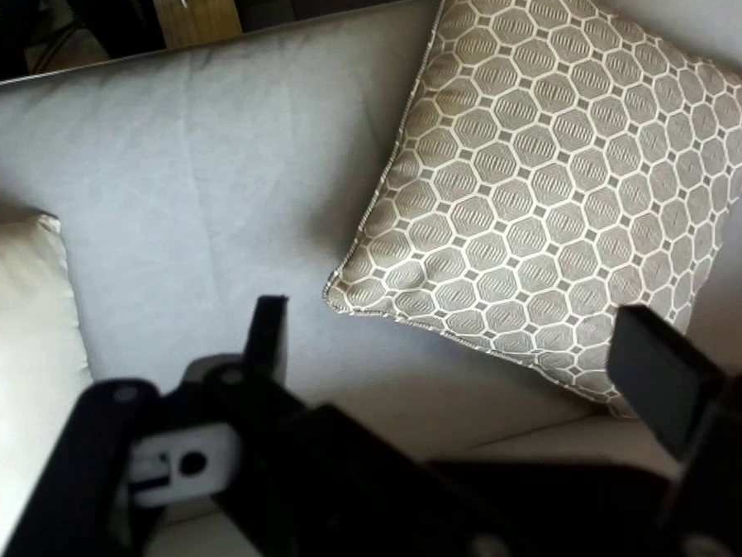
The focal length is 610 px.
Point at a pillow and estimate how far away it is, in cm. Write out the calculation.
Location: (552, 167)
Edge pixels: (490, 355), (623, 17)
Size in pixels = sqrt((623 - 490)**2 + (355 - 17)**2) = 363 px
True size ~ 42.7 cm
Depth = focal length * true size / size in pixels = 610 * 42.7 / 363 = 71.8 cm
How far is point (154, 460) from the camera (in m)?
0.104
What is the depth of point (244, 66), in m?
0.774
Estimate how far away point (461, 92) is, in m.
0.684
